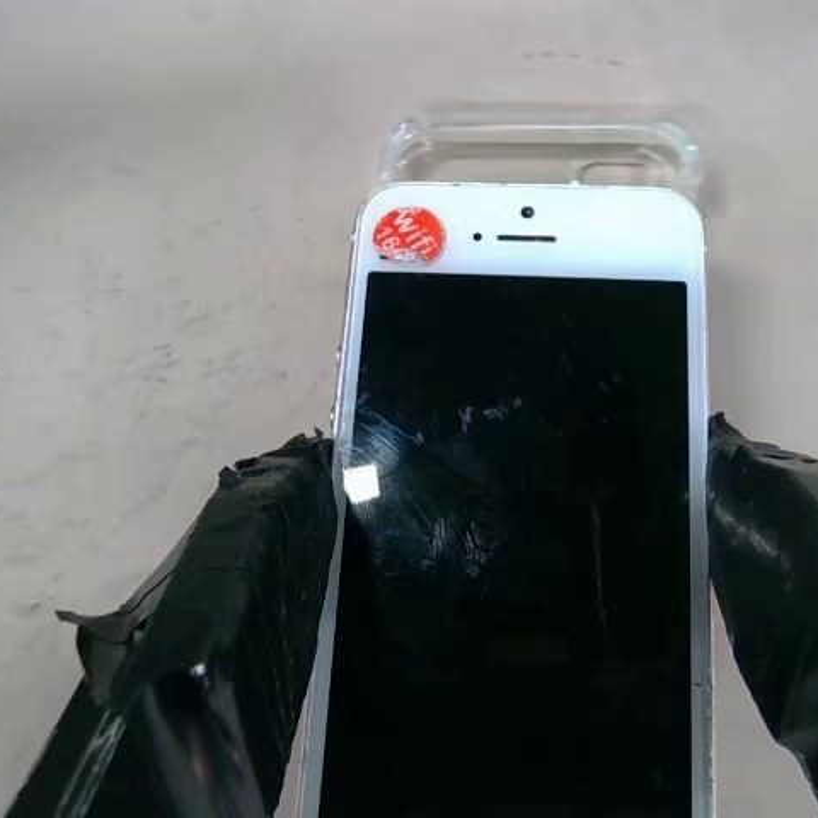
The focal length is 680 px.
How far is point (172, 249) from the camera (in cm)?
12.1
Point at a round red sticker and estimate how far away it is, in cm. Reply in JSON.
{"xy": [411, 232], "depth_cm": 10.5}
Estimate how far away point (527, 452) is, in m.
0.098
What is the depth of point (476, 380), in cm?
10.0
